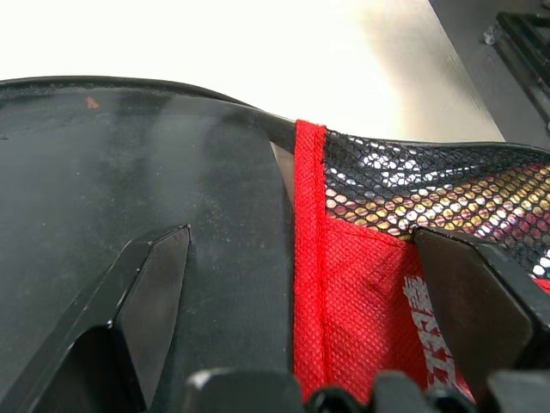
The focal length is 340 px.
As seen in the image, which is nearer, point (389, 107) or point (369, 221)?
point (369, 221)

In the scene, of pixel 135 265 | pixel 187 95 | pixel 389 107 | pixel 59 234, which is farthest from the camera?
pixel 389 107

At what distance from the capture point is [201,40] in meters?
0.206

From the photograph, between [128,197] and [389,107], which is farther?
[389,107]

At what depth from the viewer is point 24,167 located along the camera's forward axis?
108 mm

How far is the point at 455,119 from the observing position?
0.184 m

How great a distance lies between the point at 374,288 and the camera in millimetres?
99

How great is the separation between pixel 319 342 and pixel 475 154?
0.093 m

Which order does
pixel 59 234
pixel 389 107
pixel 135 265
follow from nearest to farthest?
pixel 135 265, pixel 59 234, pixel 389 107

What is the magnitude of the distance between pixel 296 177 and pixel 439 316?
0.192ft

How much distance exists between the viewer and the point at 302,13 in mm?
241

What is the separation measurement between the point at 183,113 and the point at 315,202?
0.200 feet

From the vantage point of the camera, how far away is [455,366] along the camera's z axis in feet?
0.278

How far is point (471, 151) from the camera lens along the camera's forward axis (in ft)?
0.416

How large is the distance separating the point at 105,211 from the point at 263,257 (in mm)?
52

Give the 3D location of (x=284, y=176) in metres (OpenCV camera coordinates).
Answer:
(0.003, -0.011, 0.119)

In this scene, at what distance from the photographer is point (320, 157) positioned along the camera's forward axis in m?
0.117

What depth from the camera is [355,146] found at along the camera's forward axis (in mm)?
120

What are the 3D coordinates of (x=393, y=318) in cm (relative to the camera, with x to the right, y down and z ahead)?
(3.3, 3.1, 9.5)

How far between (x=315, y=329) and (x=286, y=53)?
0.174 m

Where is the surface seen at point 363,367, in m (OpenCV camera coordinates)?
(0.022, 0.041, 0.087)
